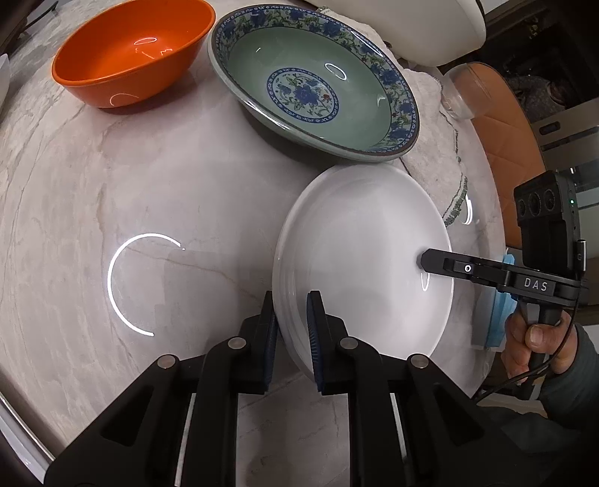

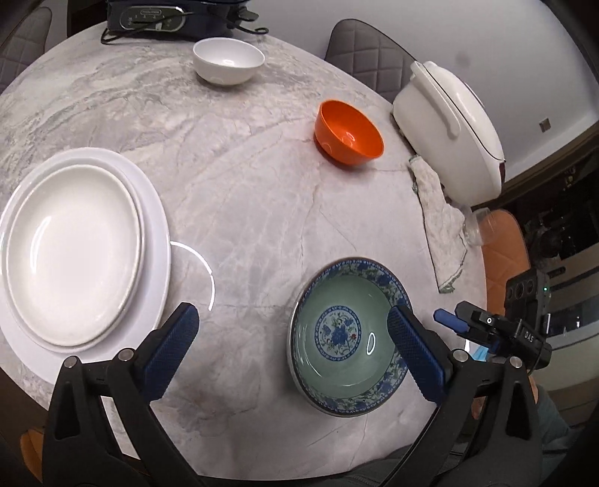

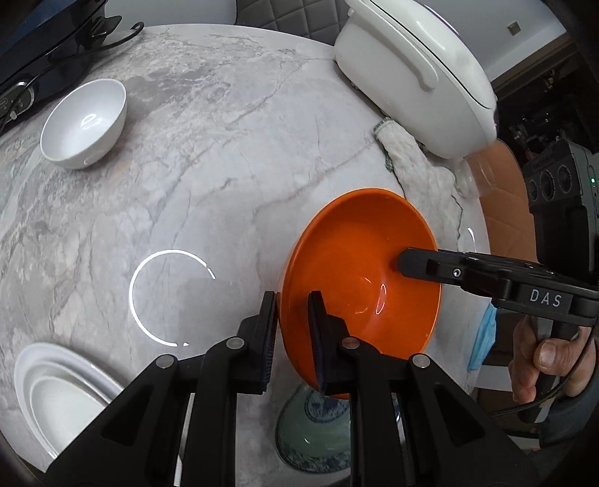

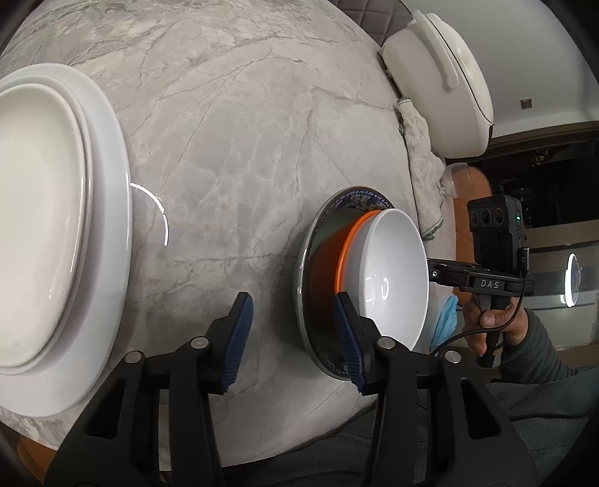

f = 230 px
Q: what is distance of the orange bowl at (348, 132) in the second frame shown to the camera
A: I'd estimate 33.6 cm.
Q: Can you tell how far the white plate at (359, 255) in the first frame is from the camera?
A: 13.9 cm or so.
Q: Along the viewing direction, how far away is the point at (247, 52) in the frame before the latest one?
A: Roughly 27.8 cm from the viewpoint.
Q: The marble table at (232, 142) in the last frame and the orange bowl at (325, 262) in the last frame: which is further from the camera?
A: The marble table lies farther out.
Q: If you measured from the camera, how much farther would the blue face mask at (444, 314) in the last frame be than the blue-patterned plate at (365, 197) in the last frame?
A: Around 24.2 cm deeper.
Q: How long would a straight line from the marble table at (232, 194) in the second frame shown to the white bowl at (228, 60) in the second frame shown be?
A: The distance is about 24.5 cm.
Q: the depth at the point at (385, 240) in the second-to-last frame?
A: Its depth is about 14.0 cm.
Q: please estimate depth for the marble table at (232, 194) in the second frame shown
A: The depth is 23.1 cm.
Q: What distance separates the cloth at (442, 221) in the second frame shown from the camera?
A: Estimated at 36.4 cm.
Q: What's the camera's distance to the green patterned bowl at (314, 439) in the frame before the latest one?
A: Its depth is about 18.4 cm.
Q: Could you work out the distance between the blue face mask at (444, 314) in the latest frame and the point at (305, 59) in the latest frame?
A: Just about 53.5 cm.
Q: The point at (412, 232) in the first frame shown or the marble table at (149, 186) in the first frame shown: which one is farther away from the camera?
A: That would be the point at (412, 232) in the first frame shown.
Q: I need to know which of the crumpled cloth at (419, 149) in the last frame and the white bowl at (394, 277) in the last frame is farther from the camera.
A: My answer is the crumpled cloth.
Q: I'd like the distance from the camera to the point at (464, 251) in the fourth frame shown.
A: About 58.5 cm from the camera.
